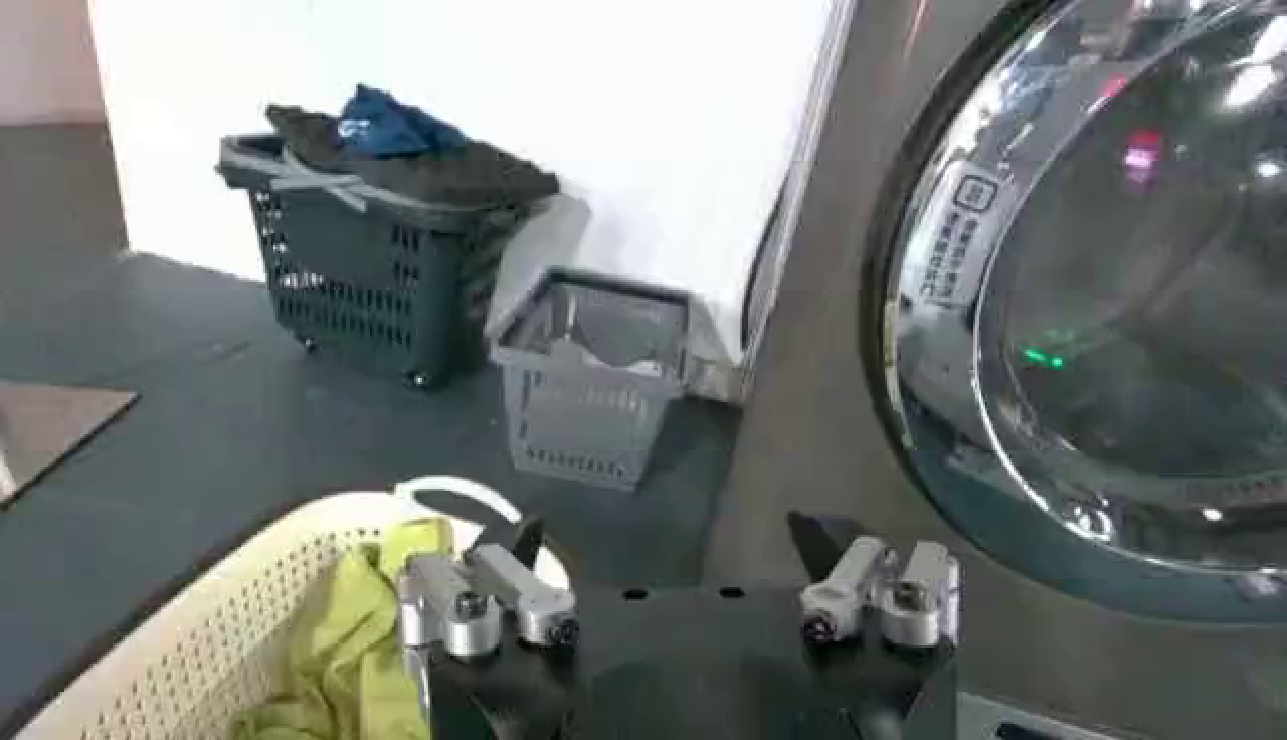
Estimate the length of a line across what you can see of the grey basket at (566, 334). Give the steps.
Actual size ≈ 26.5 cm
Edge pixels: (494, 361), (675, 395)
Size in the image = √((675 - 494)² + (395 - 361)²) = 184 px
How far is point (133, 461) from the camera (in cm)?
88.1
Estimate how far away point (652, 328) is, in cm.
131.5
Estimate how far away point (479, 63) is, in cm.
119.9
